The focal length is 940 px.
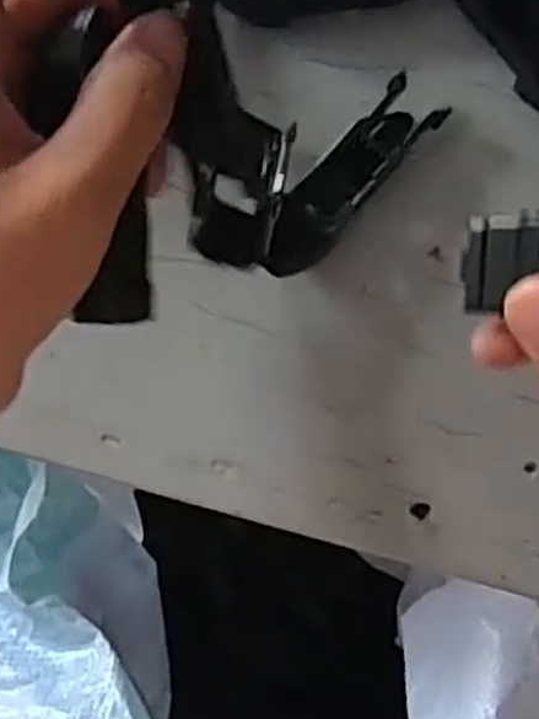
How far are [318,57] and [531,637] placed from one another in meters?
0.229

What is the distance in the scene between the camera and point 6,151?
0.629ft

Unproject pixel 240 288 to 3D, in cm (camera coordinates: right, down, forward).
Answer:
(-0.9, -2.2, 28.6)

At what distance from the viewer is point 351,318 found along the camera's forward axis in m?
0.286

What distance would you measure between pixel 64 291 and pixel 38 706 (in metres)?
0.227

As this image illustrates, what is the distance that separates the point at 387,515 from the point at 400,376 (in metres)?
0.042

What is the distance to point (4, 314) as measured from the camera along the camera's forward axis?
194 millimetres

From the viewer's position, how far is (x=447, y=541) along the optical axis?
27.9 cm

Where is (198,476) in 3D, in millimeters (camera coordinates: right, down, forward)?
(-22, 35, 282)

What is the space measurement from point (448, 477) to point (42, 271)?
0.145 meters

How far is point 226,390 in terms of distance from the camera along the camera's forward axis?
0.285 metres

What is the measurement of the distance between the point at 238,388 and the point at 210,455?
2.2 cm

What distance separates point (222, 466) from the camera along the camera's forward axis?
0.928 feet

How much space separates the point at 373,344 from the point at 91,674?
18.1cm

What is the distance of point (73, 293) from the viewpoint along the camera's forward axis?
204 millimetres

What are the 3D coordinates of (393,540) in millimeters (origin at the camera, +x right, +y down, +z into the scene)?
(36, 54, 280)

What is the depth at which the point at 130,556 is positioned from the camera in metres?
0.515

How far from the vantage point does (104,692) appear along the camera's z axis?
1.168 feet
